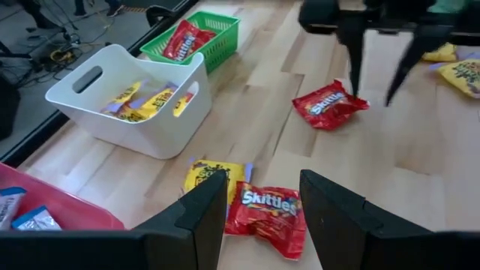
To get the red packet at pixel column 328, row 105 over to the yellow Sour Patch packet at pixel column 444, row 55, would it have to go right or left in the image?
Answer: right
To put the yellow Sour Patch packet at pixel column 444, row 55 at the red packet at pixel column 328, row 105, which way in the frame must it move? Answer with up or down.
Answer: down
